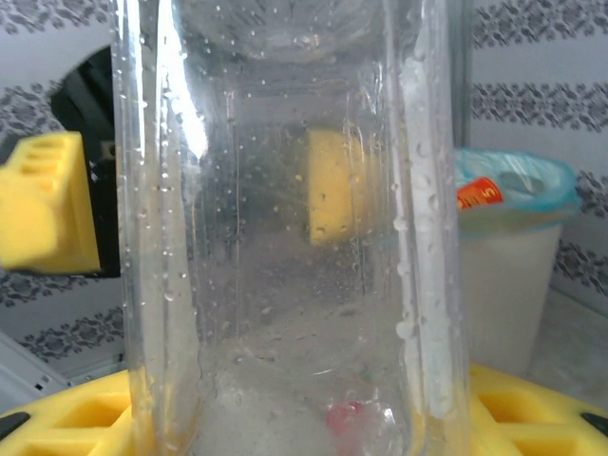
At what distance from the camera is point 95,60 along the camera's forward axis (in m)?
0.223

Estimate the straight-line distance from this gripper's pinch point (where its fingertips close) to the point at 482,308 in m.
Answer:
0.397

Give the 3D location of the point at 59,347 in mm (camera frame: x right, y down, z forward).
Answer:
(-461, 217, 697)

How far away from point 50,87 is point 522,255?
0.674 meters

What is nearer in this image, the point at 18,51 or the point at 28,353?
the point at 28,353

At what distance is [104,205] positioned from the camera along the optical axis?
17.8 centimetres

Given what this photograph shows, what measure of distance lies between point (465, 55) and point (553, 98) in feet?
0.675

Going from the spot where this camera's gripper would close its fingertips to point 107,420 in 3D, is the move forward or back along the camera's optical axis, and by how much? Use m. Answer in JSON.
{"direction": "back", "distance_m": 0.021}

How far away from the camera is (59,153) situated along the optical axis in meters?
0.135

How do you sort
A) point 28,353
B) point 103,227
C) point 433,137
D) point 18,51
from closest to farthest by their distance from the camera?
point 433,137 < point 103,227 < point 28,353 < point 18,51

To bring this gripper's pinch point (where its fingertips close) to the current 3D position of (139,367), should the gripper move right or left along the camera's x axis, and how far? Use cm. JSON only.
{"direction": "left", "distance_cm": 3.2}

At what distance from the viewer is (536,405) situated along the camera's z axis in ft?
0.224

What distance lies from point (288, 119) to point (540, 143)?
0.728 meters

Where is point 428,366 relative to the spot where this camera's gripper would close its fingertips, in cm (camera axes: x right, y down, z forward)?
(2.4, -0.9, -2.0)

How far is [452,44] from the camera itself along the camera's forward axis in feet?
2.418

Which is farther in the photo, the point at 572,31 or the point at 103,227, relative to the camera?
the point at 572,31

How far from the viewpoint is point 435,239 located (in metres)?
0.075

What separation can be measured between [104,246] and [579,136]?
0.695 m

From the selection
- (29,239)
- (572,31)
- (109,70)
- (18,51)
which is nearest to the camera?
(29,239)

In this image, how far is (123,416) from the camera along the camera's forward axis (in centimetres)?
6.5

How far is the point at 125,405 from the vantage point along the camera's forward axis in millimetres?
70

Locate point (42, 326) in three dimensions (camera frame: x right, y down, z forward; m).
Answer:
(-0.476, 0.171, 0.671)

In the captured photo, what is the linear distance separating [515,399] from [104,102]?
0.256m

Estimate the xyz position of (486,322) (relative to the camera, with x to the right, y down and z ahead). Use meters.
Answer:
(0.217, 0.108, 0.441)

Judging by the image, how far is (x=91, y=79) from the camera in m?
0.225

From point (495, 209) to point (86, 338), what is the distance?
2.404ft

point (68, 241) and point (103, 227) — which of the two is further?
point (103, 227)
